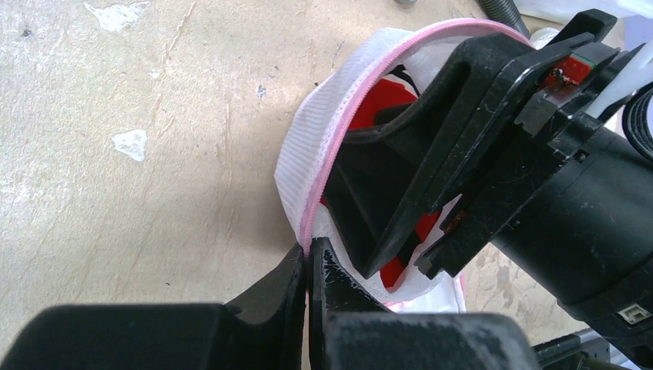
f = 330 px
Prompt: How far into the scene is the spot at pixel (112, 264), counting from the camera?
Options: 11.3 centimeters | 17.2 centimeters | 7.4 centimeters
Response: 17.2 centimeters

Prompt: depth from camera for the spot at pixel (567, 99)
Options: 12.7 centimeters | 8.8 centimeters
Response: 8.8 centimeters

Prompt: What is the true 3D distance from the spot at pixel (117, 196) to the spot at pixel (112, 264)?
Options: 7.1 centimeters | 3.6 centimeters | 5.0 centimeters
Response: 3.6 centimeters

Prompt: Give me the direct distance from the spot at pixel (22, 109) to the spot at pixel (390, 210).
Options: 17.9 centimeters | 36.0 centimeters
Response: 17.9 centimeters

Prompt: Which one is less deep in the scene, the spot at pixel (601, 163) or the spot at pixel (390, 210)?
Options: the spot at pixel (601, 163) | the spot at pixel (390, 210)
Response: the spot at pixel (601, 163)

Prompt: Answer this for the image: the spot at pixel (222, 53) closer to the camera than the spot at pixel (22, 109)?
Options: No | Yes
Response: No

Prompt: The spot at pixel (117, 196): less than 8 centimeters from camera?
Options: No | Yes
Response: No

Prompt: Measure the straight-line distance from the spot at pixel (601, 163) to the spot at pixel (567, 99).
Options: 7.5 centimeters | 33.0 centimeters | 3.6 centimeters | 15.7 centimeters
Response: 3.6 centimeters

